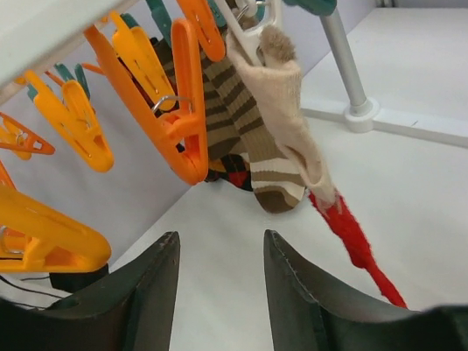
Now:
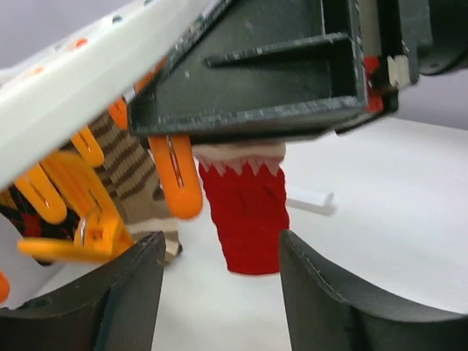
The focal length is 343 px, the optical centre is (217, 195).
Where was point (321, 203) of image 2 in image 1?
out of view
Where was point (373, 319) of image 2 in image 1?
on the gripper
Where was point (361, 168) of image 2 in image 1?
out of view
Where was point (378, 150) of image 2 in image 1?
out of view
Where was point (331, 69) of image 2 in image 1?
out of view
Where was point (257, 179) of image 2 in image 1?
moved
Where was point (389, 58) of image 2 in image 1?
out of view
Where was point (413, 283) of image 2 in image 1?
out of view
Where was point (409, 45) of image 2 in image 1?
out of view
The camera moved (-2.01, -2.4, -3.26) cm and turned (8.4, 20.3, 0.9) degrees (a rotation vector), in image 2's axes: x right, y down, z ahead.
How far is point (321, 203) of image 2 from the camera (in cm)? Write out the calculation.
In image 1: out of view, so can't triangulate
Depth by eye ≈ 57.3 cm
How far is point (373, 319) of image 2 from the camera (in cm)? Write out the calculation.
In image 1: it moves with the camera, so can't triangulate
Depth by eye ≈ 5.5 cm
